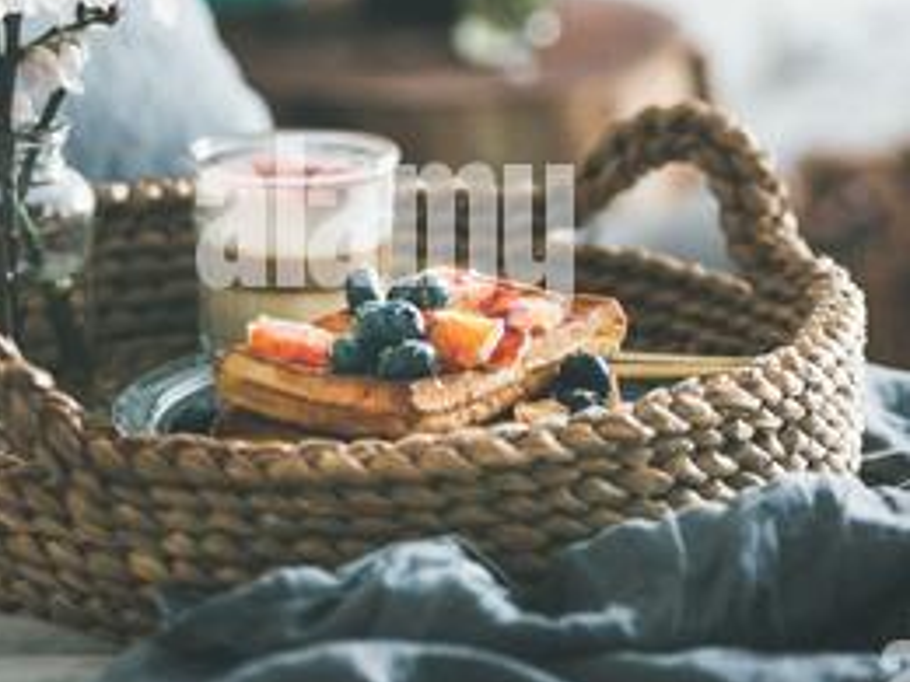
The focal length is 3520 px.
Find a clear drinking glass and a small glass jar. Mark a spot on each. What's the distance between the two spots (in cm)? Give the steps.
Clear drinking glass: pixel (288, 225), depth: about 150.1 cm
Small glass jar: pixel (15, 250), depth: about 145.9 cm
Gap across the image: about 11.3 cm
Depth gap = 150.1 - 145.9 = 4.2 cm
Straight-line distance = sqrt(gap across the image^2 + depth gap^2) = sqrt(11.3^2 + 4.2^2) = 12.1 cm
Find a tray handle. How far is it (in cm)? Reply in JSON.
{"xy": [722, 173], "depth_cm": 155.1}
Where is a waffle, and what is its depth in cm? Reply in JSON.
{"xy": [407, 396], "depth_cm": 135.3}
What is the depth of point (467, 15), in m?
2.294
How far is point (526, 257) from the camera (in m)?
1.595
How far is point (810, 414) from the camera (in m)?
1.350
